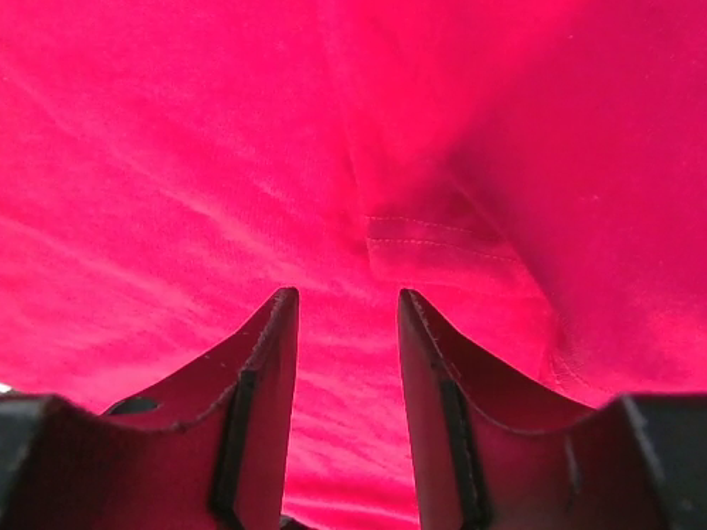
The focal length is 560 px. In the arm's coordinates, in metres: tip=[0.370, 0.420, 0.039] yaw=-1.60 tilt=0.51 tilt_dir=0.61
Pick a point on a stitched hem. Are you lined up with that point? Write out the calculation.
Stitched hem: at (439, 237)
Spot straight below the gripper: (369, 260)
Gap right in the image ≈ 0.021 m
Gap up in the image ≈ 0.012 m
Image right, in the arm's axes = (cos(yaw), sin(yaw)) = (cos(-1.60), sin(-1.60)) = (-0.029, -1.000)
Image up, in the arm's axes = (-sin(yaw), cos(yaw)) = (1.000, -0.029)
Move = gap right × image right + gap up × image up = 0.021 × (-0.029, -1.000) + 0.012 × (1.000, -0.029) = (0.011, -0.021) m
Goal = tip + move = (0.370, 0.420) + (0.011, -0.021) = (0.381, 0.399) m
Length of the move = √(0.011² + (-0.021)²) = 0.024 m
Lined up (within 0.02 m)? 0.024 ≥ 0.02, so no
